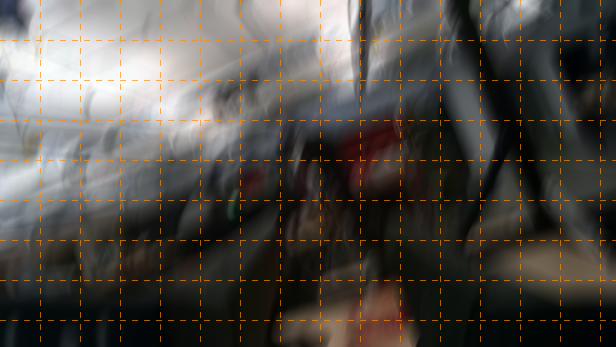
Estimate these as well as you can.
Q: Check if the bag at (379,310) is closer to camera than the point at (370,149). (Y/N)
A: Y
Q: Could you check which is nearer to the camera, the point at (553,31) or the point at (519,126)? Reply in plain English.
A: The point at (519,126).
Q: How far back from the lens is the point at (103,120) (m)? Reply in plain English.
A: Roughly 4.3 metres from the viewpoint.
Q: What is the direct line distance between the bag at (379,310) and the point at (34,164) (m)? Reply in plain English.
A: Around 5.4 metres.
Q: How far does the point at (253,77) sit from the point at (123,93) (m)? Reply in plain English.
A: roughly 1.7 metres
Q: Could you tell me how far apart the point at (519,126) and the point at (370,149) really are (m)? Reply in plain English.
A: Roughly 3.3 metres in a straight line.
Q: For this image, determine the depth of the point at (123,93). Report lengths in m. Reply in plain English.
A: Approximately 4.1 metres.
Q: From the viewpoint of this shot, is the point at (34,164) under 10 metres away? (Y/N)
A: Y
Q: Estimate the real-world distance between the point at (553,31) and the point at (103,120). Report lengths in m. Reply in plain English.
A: It comes to 6.9 metres.
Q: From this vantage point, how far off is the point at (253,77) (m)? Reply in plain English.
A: About 4.3 metres.
